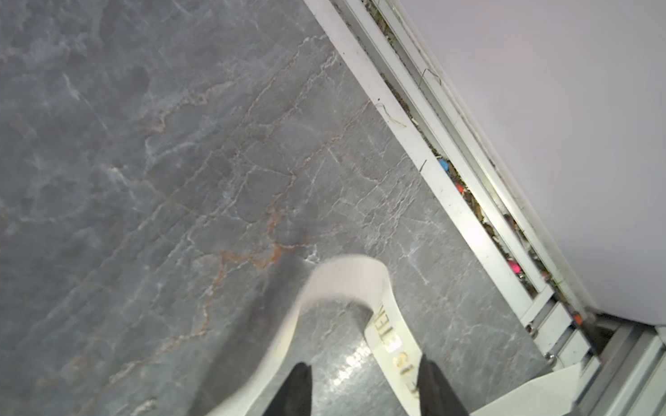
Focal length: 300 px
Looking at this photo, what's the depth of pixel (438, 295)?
approximately 0.187 m
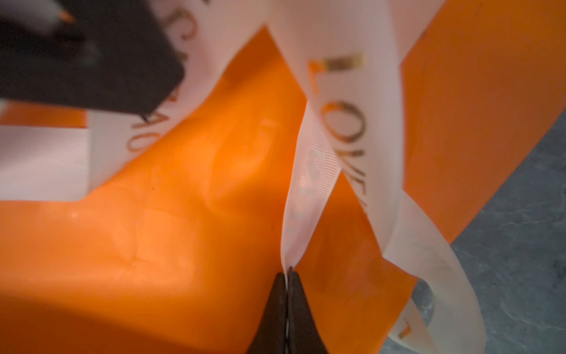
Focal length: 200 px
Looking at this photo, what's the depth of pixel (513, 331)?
approximately 0.119 m
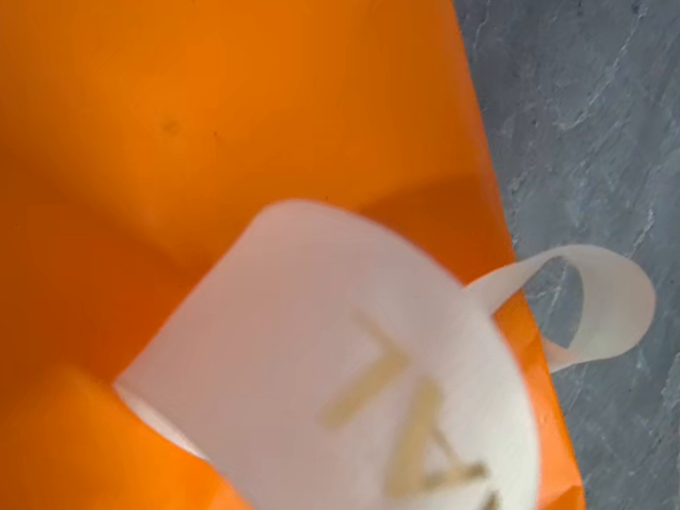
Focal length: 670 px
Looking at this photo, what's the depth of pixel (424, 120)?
approximately 0.156 m
